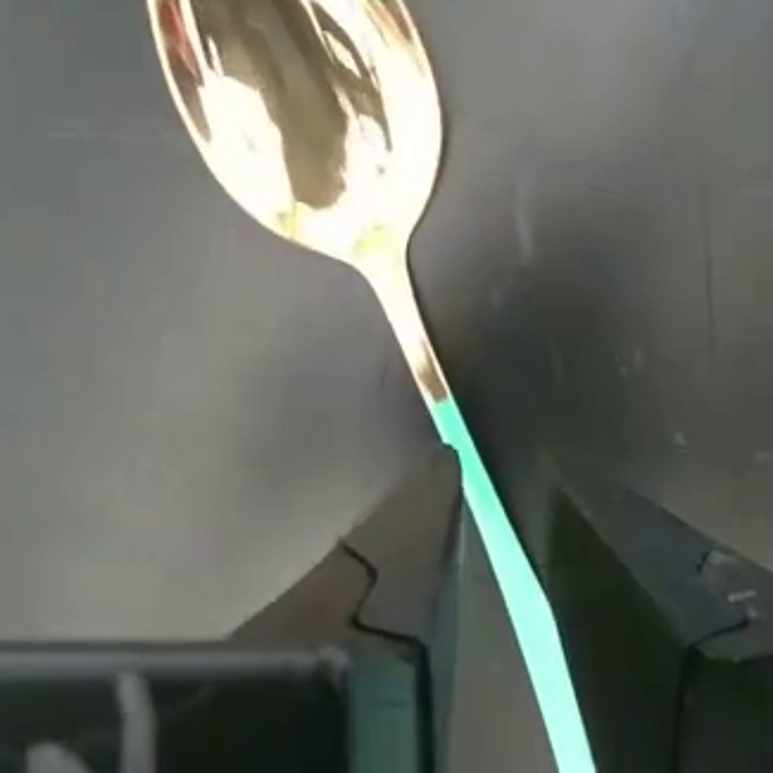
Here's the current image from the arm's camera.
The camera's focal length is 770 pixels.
**which direction does the green handle at pixel (505, 572) need to be dragged to reach the spoon at pixel (291, 72), right or left?**
Left

**As the frame is displayed, does the green handle at pixel (505, 572) sit down or up from the spoon at pixel (291, 72)?**
Down

